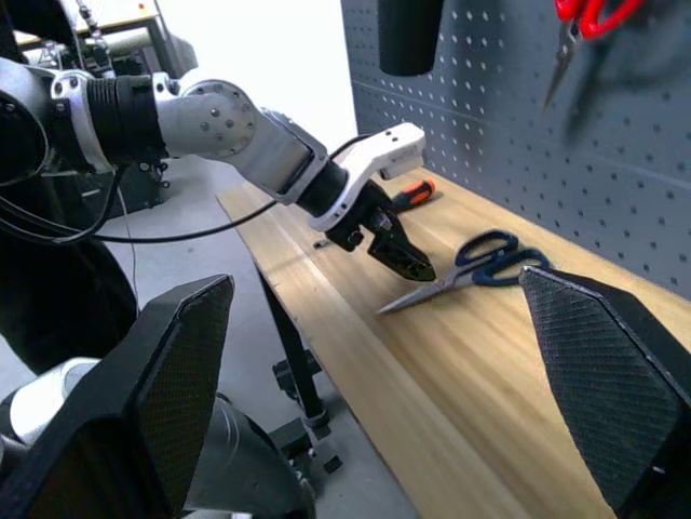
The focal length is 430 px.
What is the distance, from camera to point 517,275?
412 millimetres

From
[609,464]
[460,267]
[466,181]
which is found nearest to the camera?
[609,464]

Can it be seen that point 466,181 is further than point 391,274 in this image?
Yes

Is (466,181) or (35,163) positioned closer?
(35,163)

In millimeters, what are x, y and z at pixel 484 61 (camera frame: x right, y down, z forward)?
(154, -213, 453)

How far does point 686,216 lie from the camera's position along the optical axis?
33.5 centimetres

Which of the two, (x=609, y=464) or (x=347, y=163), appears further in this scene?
(x=347, y=163)

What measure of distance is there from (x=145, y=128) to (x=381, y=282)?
0.266 meters

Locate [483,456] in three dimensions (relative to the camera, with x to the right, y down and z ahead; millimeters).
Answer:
(96, 134, 285)

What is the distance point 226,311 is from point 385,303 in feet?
1.104

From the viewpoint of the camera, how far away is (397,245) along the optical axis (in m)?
0.400

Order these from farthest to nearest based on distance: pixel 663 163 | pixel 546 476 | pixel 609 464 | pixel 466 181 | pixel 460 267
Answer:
pixel 466 181 → pixel 460 267 → pixel 663 163 → pixel 546 476 → pixel 609 464

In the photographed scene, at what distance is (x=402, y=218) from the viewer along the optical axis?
1.796 ft

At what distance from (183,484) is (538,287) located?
0.082 m

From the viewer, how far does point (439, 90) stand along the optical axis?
0.542 metres

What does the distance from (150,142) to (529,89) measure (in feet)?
1.153

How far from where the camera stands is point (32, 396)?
32.3 cm

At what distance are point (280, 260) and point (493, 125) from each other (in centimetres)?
29.6

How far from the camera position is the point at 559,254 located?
43.5 centimetres

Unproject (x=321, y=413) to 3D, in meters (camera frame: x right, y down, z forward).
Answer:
(-0.046, 0.365, 1.005)

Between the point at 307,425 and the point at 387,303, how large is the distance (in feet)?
2.249

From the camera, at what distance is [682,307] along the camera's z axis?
352 millimetres

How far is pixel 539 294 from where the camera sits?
9.6 cm
